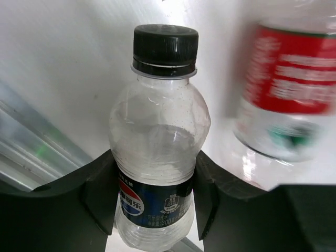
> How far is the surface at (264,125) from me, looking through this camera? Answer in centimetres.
15.2
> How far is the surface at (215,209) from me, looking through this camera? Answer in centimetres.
7.6
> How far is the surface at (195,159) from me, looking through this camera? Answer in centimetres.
11.5
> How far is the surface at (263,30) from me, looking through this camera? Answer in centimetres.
14.0
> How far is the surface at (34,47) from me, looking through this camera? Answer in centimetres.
13.9
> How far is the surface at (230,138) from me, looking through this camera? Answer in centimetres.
21.8
